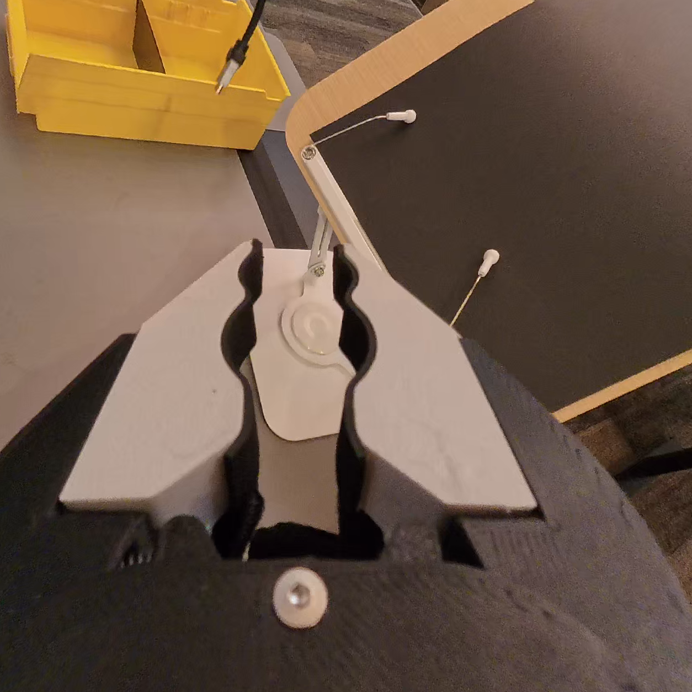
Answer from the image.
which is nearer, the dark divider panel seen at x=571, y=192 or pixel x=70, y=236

dark divider panel seen at x=571, y=192

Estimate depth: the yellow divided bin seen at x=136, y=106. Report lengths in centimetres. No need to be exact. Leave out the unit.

45

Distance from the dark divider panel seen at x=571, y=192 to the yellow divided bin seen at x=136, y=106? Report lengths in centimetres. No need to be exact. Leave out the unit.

44

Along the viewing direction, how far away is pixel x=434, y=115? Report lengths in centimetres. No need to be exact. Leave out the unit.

36

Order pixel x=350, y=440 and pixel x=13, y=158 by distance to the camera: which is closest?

pixel x=350, y=440

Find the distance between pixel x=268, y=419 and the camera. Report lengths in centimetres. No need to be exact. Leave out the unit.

43

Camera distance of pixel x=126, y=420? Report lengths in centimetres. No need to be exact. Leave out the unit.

7

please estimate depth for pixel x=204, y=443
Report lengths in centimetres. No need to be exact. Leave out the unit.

7

